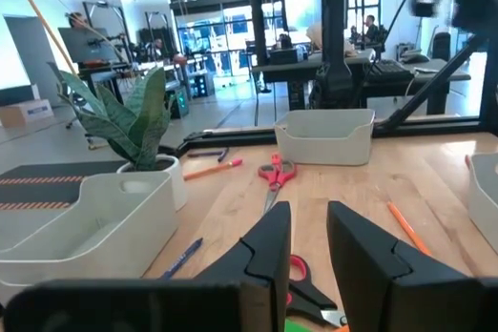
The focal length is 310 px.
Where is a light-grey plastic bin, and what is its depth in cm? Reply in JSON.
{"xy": [339, 145], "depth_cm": 56.6}
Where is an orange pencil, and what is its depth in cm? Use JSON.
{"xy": [415, 238], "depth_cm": 36.8}
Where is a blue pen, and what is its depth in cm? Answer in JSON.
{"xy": [179, 263], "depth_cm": 36.8}
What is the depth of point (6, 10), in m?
4.454
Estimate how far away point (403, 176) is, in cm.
52.7
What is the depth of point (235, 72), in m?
4.415
